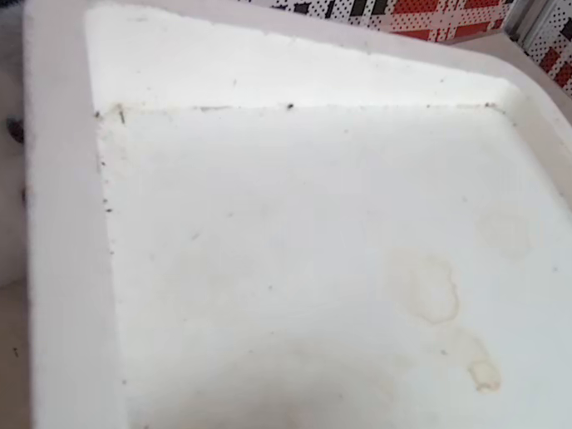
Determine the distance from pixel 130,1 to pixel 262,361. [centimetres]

Approximately 8.9 centimetres.

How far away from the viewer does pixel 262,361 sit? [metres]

Looks like 0.124 metres.

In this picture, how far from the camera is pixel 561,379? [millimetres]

Roughly 146 millimetres.

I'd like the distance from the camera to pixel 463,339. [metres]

Its depth is about 0.142 metres.

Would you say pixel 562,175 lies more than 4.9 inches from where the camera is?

yes

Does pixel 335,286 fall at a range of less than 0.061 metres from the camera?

no

